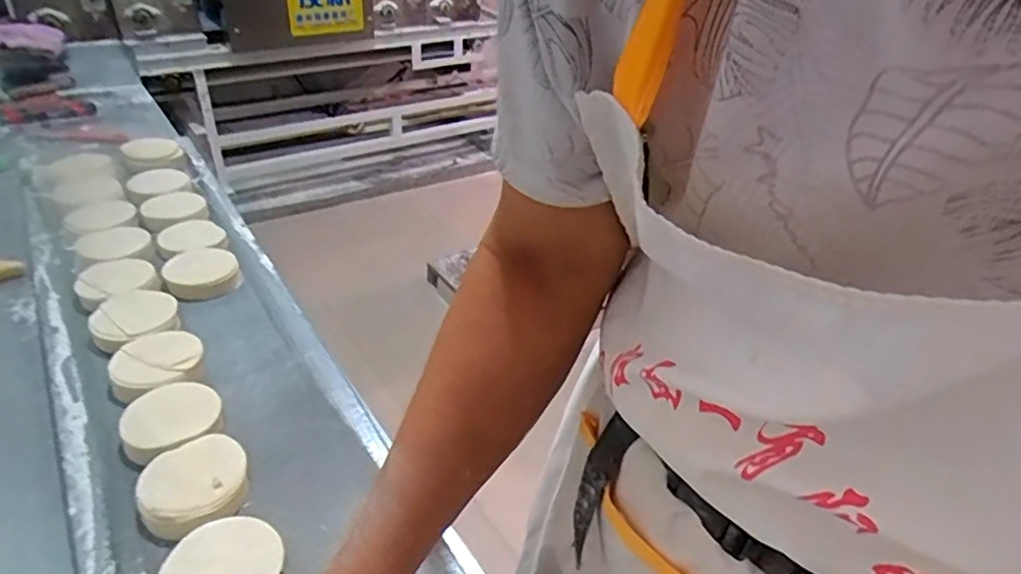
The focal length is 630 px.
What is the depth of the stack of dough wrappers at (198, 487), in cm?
56.3
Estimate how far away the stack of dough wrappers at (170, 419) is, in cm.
62.2
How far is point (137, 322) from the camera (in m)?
0.716
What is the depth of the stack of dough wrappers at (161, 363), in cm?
67.7
